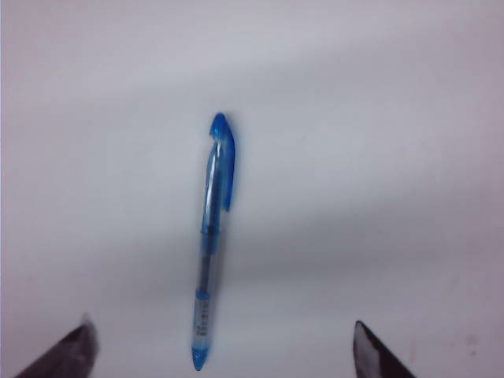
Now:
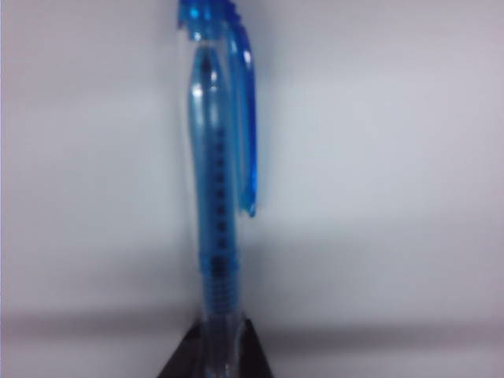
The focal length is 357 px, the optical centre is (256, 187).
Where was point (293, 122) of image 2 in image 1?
[247, 180]
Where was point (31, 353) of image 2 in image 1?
[130, 307]
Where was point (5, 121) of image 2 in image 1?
[130, 189]
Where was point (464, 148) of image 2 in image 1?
[321, 185]
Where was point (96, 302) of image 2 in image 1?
[164, 274]
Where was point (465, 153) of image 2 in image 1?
[322, 187]
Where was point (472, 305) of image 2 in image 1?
[347, 263]
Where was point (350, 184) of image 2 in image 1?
[276, 205]
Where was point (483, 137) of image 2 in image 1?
[328, 180]
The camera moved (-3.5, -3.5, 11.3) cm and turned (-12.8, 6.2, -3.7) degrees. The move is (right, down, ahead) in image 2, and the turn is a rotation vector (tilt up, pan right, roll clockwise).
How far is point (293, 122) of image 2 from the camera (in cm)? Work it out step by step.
In image 1: (247, 180)
Lens distortion: small
Corrected for the turn = (247, 180) rotated by (12.8, -6.2, 3.7) degrees = (210, 96)
Disparity in x = 210 - 293 = -83 px
Pixels from centre = 210 - 256 = -46 px
Depth = (focal length · move right - pixels from centre · move ahead) / disparity = (357 · (-3.5) - (-46) · 11.3) / (-83) = (-1249.5 - (-519.8)) / (-83) = -729.7 / (-83) = 8.8 cm
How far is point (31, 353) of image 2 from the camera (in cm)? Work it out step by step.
In image 1: (130, 307)
Lens distortion: small
Corrected for the turn = (130, 307) rotated by (12.8, -6.2, 3.7) degrees = (87, 217)
Disparity in y = 217 - 353 = -136 px
Pixels from centre = 217 - 187 = 30 px
Depth = (focal length · move down - pixels from centre · move ahead) / disparity = (357 · (-3.5) - 30 · 11.3) / (-136) = (-1249.5 - 339) / (-136) = -1588.5 / (-136) = 11.7 cm
